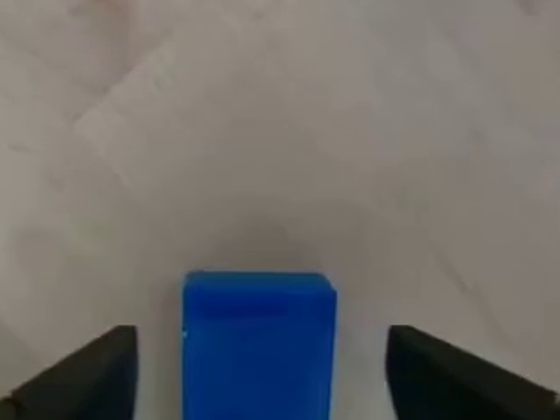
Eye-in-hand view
**The spot at (406,361) or the spot at (153,148): which one is nearer the camera?**
The spot at (406,361)

**Estimate how far from the lens the spot at (86,383) is. I need it in cm. Say it as you would aloud.**
Seven centimetres

**what is distance of the spot at (374,90) to the camera
I need it in cm. Say it as you would aloud.**
Fourteen centimetres

**How far is the spot at (116,236) from me, looking through this camera in cm? Say it as you would aloud.**
Fourteen centimetres

